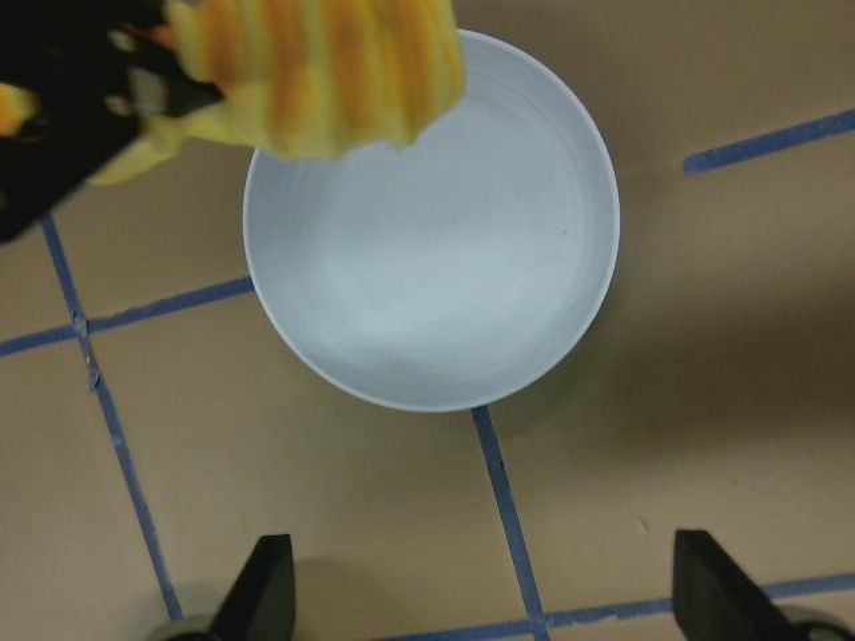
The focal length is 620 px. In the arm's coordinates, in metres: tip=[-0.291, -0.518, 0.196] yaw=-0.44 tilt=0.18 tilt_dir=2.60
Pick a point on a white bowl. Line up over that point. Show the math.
White bowl: pixel (432, 274)
Where the gripper would land: (517, 390)
Gap right in the picture: about -0.047 m
Gap up in the picture: about 0.066 m
Picture right, in the arm's axes = (cos(yaw), sin(yaw)) = (cos(-0.44), sin(-0.44)) = (0.905, -0.426)
Picture up, in the arm's axes = (-sin(yaw), cos(yaw)) = (0.426, 0.905)
Move = gap right * picture right + gap up * picture up = -0.047 * (0.905, -0.426) + 0.066 * (0.426, 0.905) = (-0.014, 0.080) m
Goal = tip + move = (-0.291, -0.518) + (-0.014, 0.080) = (-0.305, -0.438) m
Distance to move = sqrt((-0.014)^2 + 0.080^2) = 0.081 m
Lined up before the move (within 0.02 m)? 0.081 >= 0.02, so no
